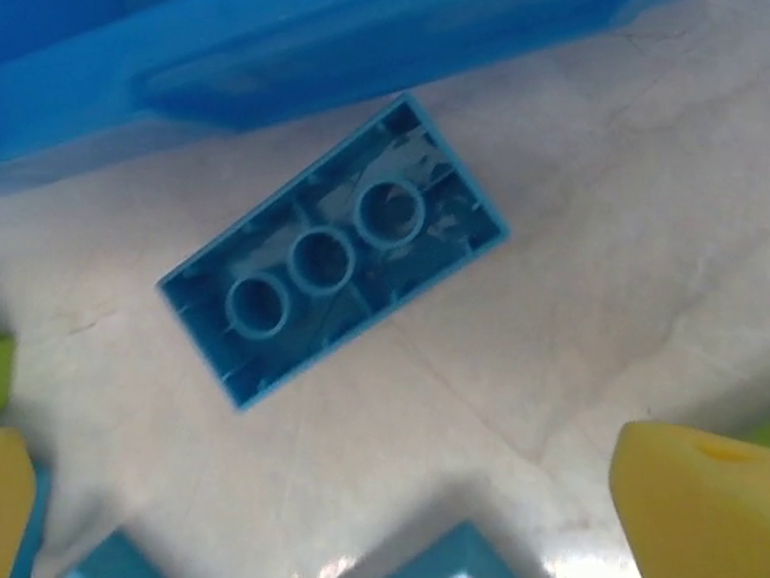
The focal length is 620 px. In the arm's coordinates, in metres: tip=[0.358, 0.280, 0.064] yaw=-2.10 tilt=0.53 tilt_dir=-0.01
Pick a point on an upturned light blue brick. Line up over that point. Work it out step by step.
Upturned light blue brick: pixel (333, 251)
Where the gripper would land: (378, 378)
Gap right in the picture: about -0.006 m
Gap up in the picture: about 0.029 m
Picture right, in the arm's axes = (cos(yaw), sin(yaw)) = (cos(-2.10), sin(-2.10)) = (-0.505, -0.863)
Picture up, in the arm's axes = (-sin(yaw), cos(yaw)) = (0.863, -0.505)
Move = gap right * picture right + gap up * picture up = -0.006 * (-0.505, -0.863) + 0.029 * (0.863, -0.505) = (0.028, -0.009) m
New position = tip + move = (0.358, 0.280) + (0.028, -0.009) = (0.386, 0.271) m
Length of the move = sqrt(0.028^2 + (-0.009)^2) = 0.029 m
Lined up already (within 0.02 m)? 0.029 >= 0.02, so no
